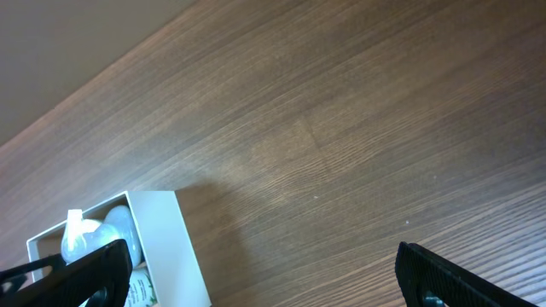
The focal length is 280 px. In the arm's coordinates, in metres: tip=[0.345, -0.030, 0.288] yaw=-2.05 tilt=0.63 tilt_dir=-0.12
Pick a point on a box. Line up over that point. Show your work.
Box: pixel (167, 248)
Spot straight below the gripper: (325, 210)
Offset right in the picture ≈ -0.209 m
Offset up in the picture ≈ -0.052 m
Picture right, in the arm's axes = (cos(yaw), sin(yaw)) = (cos(-2.05), sin(-2.05)) = (-0.461, -0.887)
Picture up, in the arm's axes = (-sin(yaw), cos(yaw)) = (0.887, -0.461)
Move = offset right * picture right + offset up * picture up = -0.209 * (-0.461, -0.887) + (-0.052) * (0.887, -0.461) = (0.050, 0.209) m
New position = tip + move = (0.345, -0.030) + (0.050, 0.209) = (0.395, 0.179) m
Length of the move = sqrt(0.050^2 + 0.209^2) = 0.215 m
Lined up before moving (within 0.02 m)? 0.215 >= 0.02, so no
